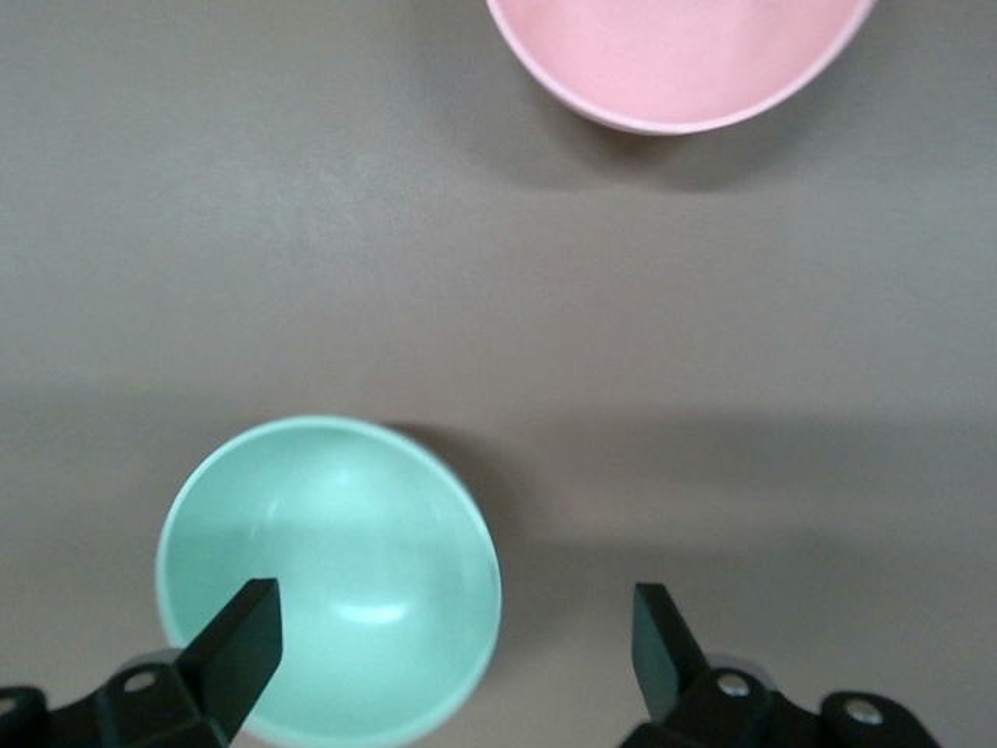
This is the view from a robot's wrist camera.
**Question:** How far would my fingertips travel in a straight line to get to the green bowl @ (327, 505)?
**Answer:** about 0.130 m

